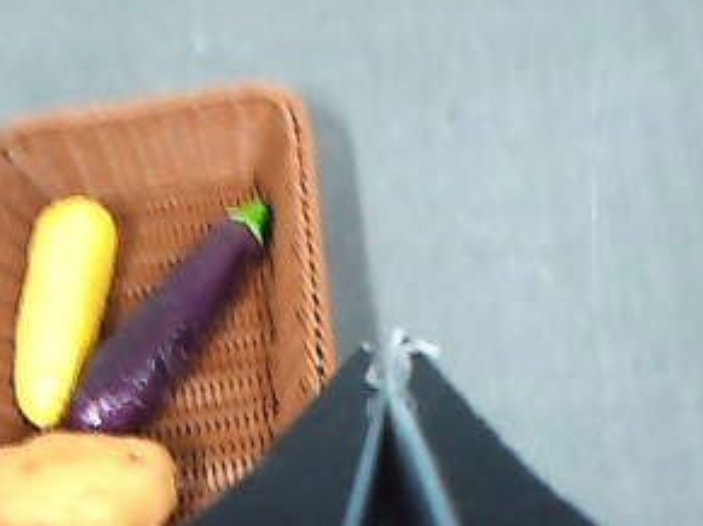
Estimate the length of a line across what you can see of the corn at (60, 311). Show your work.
Physical size ≈ 4.4 cm
Edge pixels: (17, 304), (103, 319)
Size in the image = √((103 - 17)² + (319 - 304)²) = 87 px
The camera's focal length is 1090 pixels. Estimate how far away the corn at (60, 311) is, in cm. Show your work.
Depth = focal length · physical size / size in the image = 1090 · 4.4 / 87 = 55.1 cm
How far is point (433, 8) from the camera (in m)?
0.77
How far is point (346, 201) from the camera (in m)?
0.66
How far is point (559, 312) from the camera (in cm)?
60.7
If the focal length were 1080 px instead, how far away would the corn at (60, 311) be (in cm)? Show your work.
Depth = focal length · physical size / size in the image = 1080 · 4.4 / 87 = 54.6 cm
